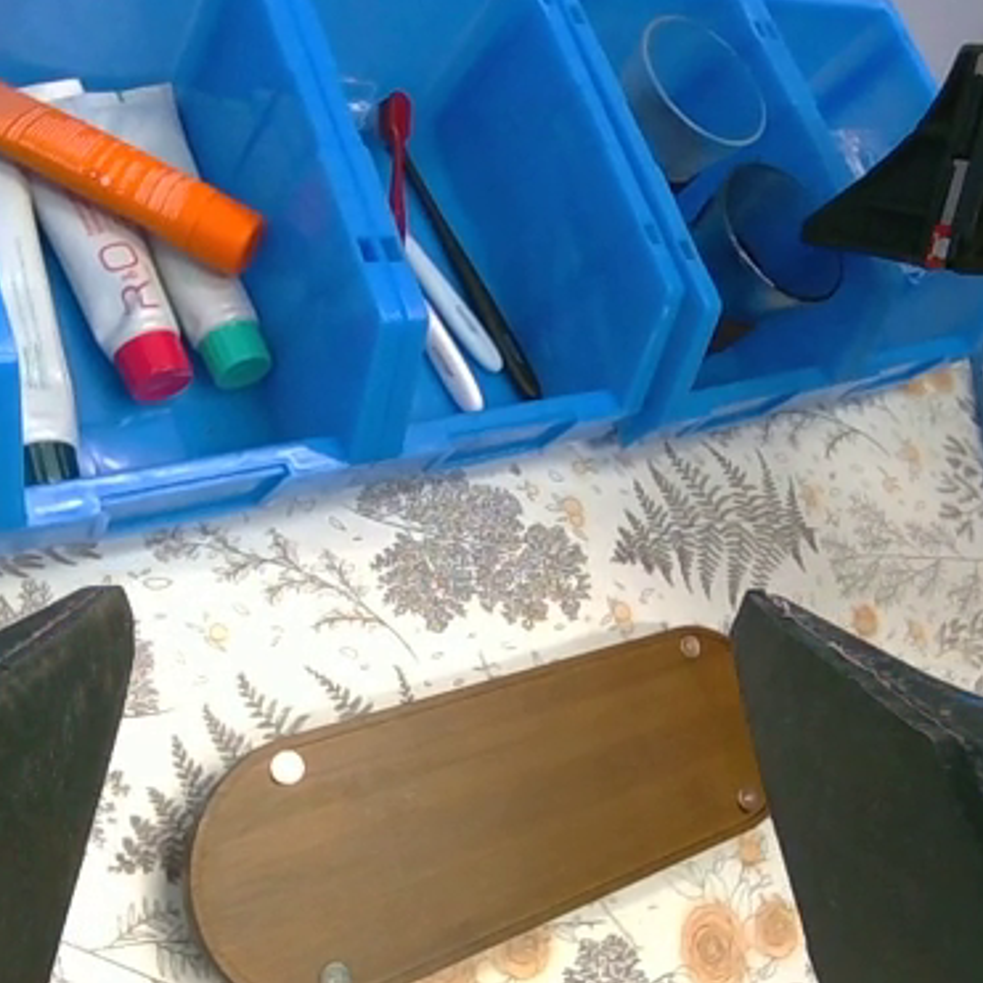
**Question:** Estimate the actual length of the toothpaste at (102, 247). I need it in inches. Answer in JSON.
**Answer:** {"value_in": 4}

**Question:** Am I right that the toothpaste at (102, 247) is wider than 2 in? Answer in JSON.
**Answer:** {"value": false}

**Question:** Not the pixel distance, the real one: how far is the orange tube at (107, 173) from the green cap at (237, 353)? I need it in inches. Answer in JSON.
**Answer:** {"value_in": 4}

**Question:** From where this photo was taken, how far away is the green cap? I need it in inches. Answer in JSON.
**Answer:** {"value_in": 17}

**Question:** Give me the depth of the orange tube. I need it in inches. Answer in JSON.
**Answer:** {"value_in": 17}

